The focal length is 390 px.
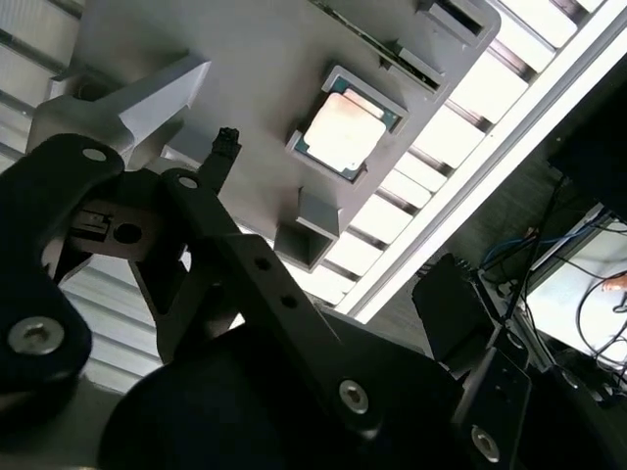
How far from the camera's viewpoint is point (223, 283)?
3.29 inches

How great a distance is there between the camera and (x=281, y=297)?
7.6 cm

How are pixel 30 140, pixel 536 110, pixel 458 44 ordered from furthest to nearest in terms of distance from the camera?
pixel 536 110 > pixel 458 44 > pixel 30 140

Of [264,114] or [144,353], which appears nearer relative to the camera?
[264,114]

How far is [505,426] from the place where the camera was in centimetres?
7.2

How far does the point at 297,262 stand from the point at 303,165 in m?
0.070

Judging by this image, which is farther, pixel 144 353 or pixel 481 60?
pixel 144 353

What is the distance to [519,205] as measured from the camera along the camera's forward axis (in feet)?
4.080

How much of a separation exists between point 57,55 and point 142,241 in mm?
227

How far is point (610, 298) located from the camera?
1270 millimetres

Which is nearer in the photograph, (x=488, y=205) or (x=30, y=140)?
(x=30, y=140)

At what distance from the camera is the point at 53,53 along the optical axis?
0.249 m

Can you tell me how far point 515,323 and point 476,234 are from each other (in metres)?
0.324

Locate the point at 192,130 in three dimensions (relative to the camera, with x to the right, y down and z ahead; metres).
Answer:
(-0.082, -0.071, 0.267)

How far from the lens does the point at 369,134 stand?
0.251 m

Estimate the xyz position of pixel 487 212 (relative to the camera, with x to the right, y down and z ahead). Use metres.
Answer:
(0.573, -0.066, 1.265)

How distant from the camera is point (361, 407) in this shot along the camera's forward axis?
0.204 feet

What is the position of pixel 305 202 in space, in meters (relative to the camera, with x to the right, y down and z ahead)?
(-0.005, -0.022, 0.279)

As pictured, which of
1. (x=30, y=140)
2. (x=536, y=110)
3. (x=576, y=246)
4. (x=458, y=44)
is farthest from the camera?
(x=576, y=246)

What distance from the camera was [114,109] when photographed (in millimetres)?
142

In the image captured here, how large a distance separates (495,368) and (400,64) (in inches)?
7.26

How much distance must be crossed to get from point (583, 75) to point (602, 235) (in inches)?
44.24

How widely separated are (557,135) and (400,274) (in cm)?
105.1
